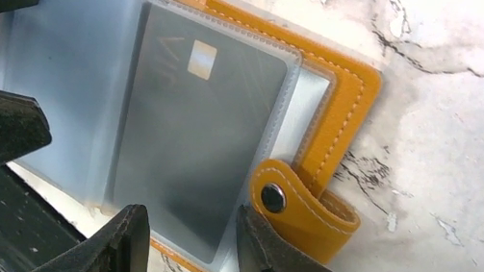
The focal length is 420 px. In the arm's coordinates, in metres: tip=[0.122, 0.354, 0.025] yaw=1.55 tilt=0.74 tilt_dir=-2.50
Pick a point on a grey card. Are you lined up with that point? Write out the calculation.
Grey card: pixel (208, 82)
Where the gripper would land, going straight down: (204, 205)
Gap right in the picture ~ 0.003 m
Gap up in the picture ~ 0.046 m
Picture right, in the arm's axes = (cos(yaw), sin(yaw)) = (cos(1.55), sin(1.55)) = (0.021, 1.000)
Picture up, in the arm's axes = (-sin(yaw), cos(yaw)) = (-1.000, 0.021)
Move = gap right * picture right + gap up * picture up = 0.003 * (0.021, 1.000) + 0.046 * (-1.000, 0.021) = (-0.046, 0.004) m
New position = tip + move = (0.122, 0.354) + (-0.046, 0.004) = (0.076, 0.358) m
Distance to move = sqrt((-0.046)**2 + 0.004**2) = 0.046 m
Lined up (within 0.02 m)? 0.046 >= 0.02, so no
